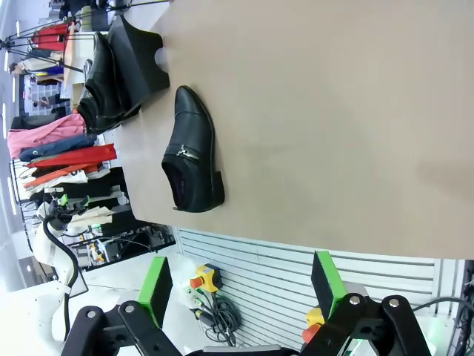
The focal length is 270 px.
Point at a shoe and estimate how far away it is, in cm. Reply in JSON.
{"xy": [188, 163], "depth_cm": 51.2}
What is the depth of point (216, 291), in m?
0.96
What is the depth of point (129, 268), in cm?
119.1
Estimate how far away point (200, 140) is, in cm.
52.4
